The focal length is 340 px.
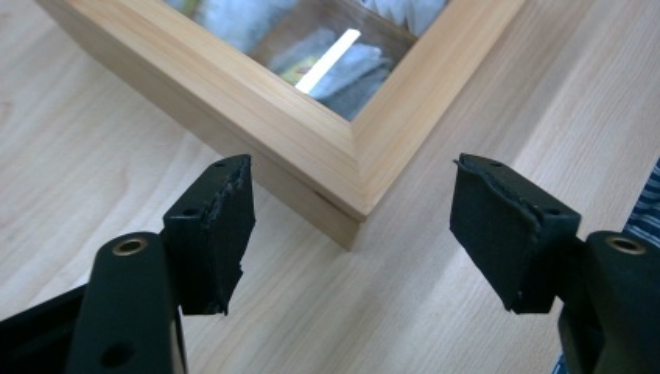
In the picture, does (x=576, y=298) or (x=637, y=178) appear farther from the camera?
(x=637, y=178)

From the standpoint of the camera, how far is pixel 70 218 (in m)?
0.197

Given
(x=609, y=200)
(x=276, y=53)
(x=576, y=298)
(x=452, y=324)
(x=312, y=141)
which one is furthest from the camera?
(x=609, y=200)

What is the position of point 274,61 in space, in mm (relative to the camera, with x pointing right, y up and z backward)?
(-26, 59, -158)

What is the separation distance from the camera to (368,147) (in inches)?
4.47

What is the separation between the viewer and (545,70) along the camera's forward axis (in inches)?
8.98

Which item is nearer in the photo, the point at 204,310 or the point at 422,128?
the point at 204,310

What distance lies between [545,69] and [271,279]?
8.90 inches

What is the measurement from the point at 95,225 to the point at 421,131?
191 millimetres

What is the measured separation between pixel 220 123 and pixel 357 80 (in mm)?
61

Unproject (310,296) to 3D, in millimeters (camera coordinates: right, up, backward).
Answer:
(-11, -60, -184)

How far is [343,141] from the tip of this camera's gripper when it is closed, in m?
0.013

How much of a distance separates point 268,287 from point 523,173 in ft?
0.545

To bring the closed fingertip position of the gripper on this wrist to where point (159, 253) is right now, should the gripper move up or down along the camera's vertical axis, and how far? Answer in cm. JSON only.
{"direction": "down", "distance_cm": 1.8}

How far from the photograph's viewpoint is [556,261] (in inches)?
2.90

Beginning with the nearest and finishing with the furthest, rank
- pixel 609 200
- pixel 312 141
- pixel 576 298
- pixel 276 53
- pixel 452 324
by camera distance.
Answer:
1. pixel 576 298
2. pixel 312 141
3. pixel 276 53
4. pixel 452 324
5. pixel 609 200

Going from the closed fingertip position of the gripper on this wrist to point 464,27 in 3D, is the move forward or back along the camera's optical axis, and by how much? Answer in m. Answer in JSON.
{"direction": "forward", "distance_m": 0.020}

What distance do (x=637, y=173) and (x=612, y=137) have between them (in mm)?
26

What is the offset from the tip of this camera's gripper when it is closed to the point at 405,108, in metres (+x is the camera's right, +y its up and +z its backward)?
(0.022, 0.023, -0.010)

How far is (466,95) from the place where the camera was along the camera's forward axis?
8.74 inches

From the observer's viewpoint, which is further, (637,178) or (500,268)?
(637,178)

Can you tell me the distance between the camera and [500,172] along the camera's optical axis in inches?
3.56

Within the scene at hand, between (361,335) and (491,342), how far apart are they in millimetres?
68

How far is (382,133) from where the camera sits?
11.5cm

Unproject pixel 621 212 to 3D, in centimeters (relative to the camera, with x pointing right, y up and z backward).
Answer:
(17.2, -1.5, -19.8)

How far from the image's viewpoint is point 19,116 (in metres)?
0.217

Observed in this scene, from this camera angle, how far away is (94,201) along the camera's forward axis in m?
0.200
